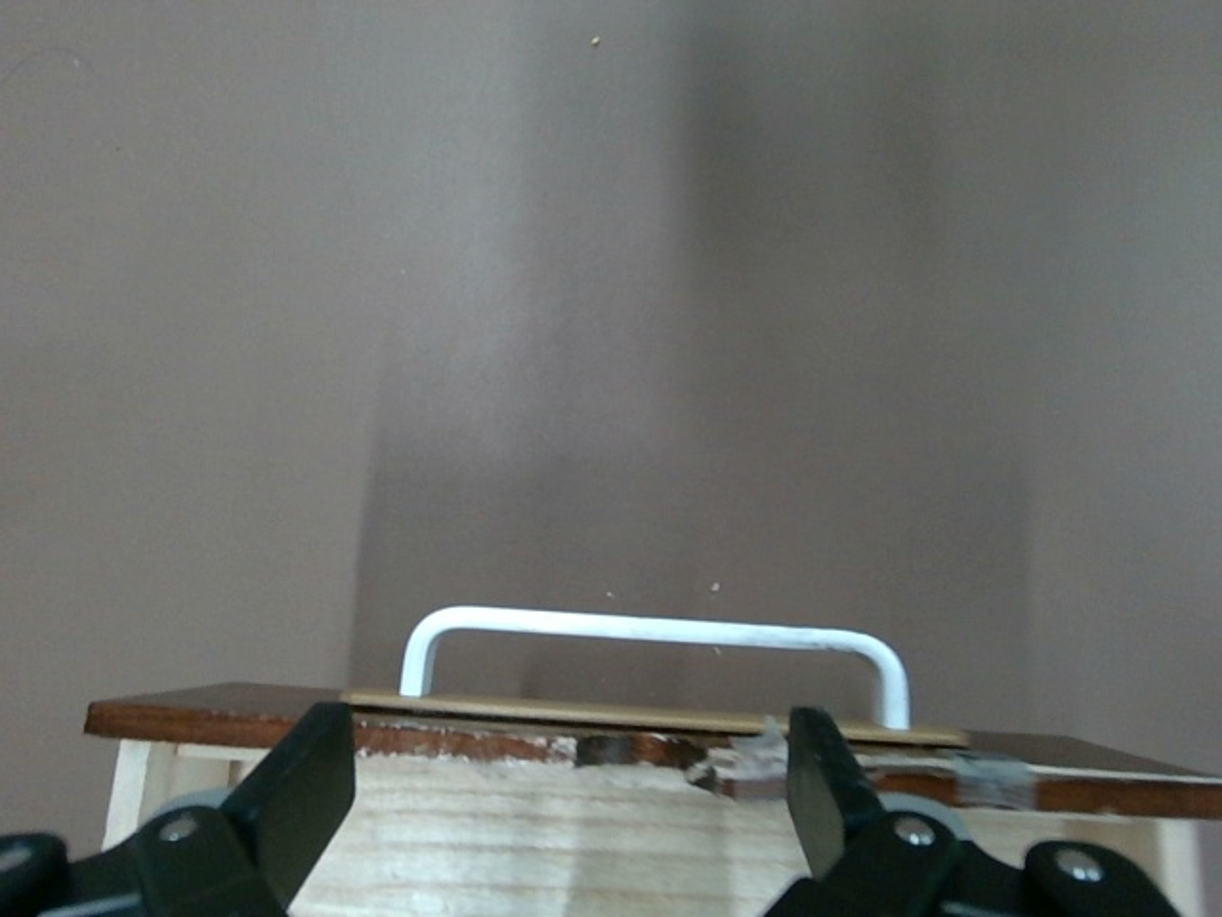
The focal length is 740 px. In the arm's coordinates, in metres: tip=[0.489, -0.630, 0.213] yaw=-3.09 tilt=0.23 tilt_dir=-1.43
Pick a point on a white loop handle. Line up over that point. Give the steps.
White loop handle: at (863, 648)
Where the gripper would land: (609, 648)
Gap right in the image ≈ 0.093 m
Gap up in the image ≈ 0.011 m
Image right, in the arm's axes = (cos(yaw), sin(yaw)) = (cos(-3.09), sin(-3.09)) = (-0.999, -0.052)
Image up, in the arm's axes = (-sin(yaw), cos(yaw)) = (0.052, -0.999)
Move = gap right × image right + gap up × image up = 0.093 × (-0.999, -0.052) + 0.011 × (0.052, -0.999) = (-0.092, -0.016) m
Goal = tip + move = (0.489, -0.630) + (-0.092, -0.016) = (0.397, -0.646) m
Distance to move = √((-0.092)² + (-0.016)²) = 0.093 m
Lined up before moving (within 0.02 m)? 0.093 ≥ 0.02, so no
